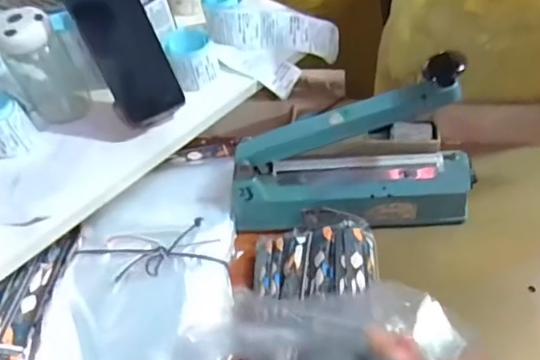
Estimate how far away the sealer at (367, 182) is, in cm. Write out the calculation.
Opposite edges: (233, 174), (474, 174)
Actual span ≈ 29.0 cm
Span in pixels = 474 - 233 = 241 px
Focal length ≈ 500 px
Distance = focal length * actual span / span in pixels = 500 * 29.0 / 241 = 60.2 cm
